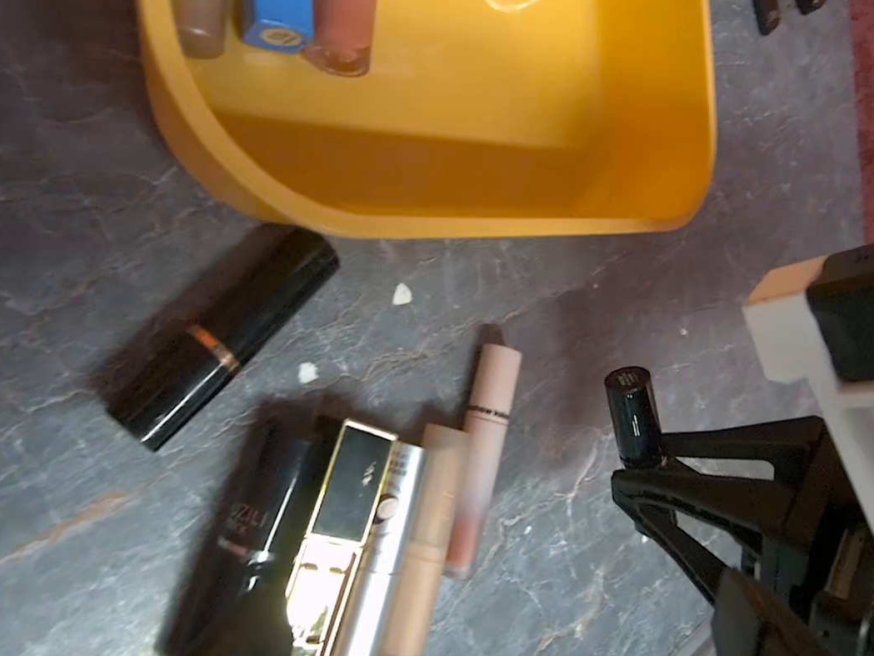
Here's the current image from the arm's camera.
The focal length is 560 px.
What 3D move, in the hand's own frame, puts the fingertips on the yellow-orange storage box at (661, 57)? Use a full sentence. Move the gripper 8.2 centimeters right, 5.9 centimeters up and 25.0 centimeters forward.
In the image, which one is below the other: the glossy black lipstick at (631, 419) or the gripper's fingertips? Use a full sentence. In the image, the gripper's fingertips are below the glossy black lipstick at (631, 419).
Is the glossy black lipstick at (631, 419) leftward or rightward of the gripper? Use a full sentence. To grasp the glossy black lipstick at (631, 419), the jaws have to slide right.
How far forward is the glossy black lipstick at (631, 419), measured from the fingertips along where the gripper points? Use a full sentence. Measured along the approach axis, the fingertips are short of the glossy black lipstick at (631, 419) by 12.9 centimeters.
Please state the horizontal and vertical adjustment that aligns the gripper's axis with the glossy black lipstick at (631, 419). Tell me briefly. Shift 5.5 centimeters right and 6.6 centimeters down.
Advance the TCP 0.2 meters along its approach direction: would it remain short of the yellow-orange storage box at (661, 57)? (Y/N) Y.
